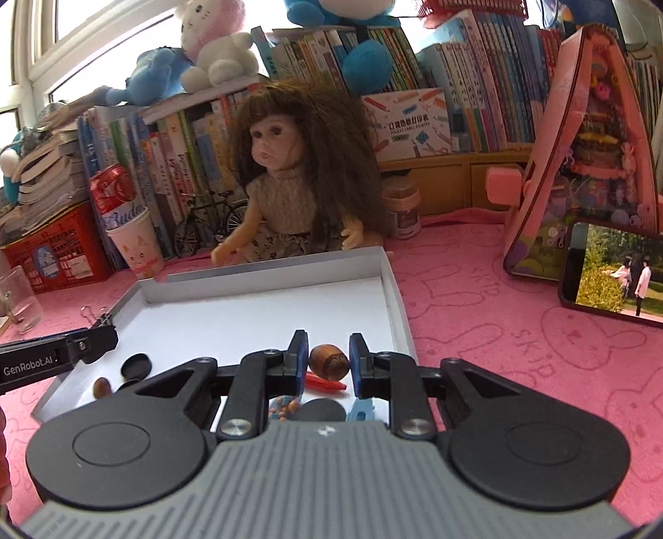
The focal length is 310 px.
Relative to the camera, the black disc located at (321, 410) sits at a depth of 0.178 m.
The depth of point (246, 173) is 0.378 m.
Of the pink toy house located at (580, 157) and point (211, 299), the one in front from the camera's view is the pink toy house located at (580, 157).
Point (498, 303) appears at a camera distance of 0.245 m.
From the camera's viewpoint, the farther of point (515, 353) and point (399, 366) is point (515, 353).
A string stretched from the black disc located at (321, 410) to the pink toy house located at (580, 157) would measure 0.293 m.
